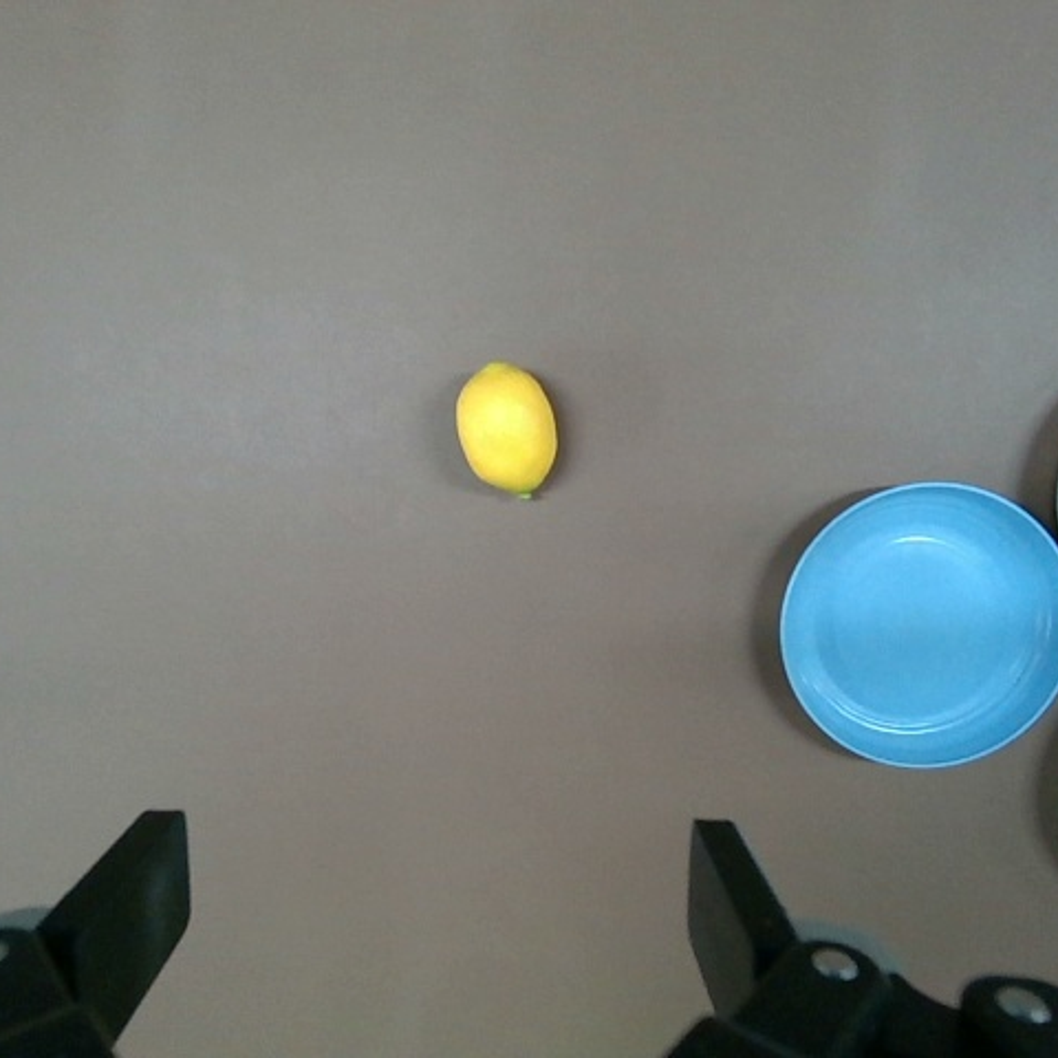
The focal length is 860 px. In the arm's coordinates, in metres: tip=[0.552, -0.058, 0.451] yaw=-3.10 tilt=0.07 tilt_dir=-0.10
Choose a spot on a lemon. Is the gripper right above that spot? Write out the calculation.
Lemon: pixel (503, 408)
Going straight down, the gripper lands at: (524, 576)
Gap right in the picture ~ -0.009 m
Gap up in the picture ~ 0.115 m
Picture right, in the arm's axes = (cos(yaw), sin(yaw)) = (cos(-3.10), sin(-3.10)) = (-0.999, -0.042)
Picture up, in the arm's axes = (-sin(yaw), cos(yaw)) = (0.042, -0.999)
Move = gap right * picture right + gap up * picture up = -0.009 * (-0.999, -0.042) + 0.115 * (0.042, -0.999) = (0.014, -0.115) m
New position = tip + move = (0.552, -0.058) + (0.014, -0.115) = (0.566, -0.173) m
Distance to move = sqrt(0.014**2 + (-0.115)**2) = 0.116 m
Lined up (within 0.02 m)? 0.116 >= 0.02, so no
